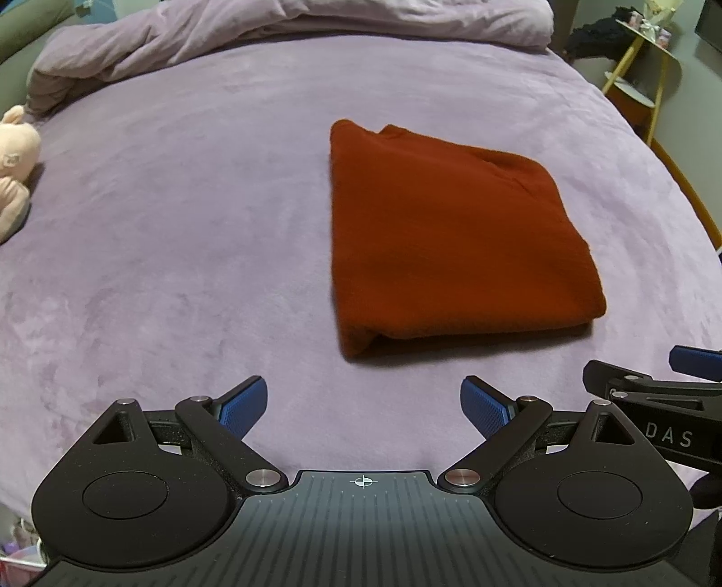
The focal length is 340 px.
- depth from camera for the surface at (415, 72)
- 0.503 meters
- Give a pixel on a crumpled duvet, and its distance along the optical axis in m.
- (280, 27), 0.607 meters
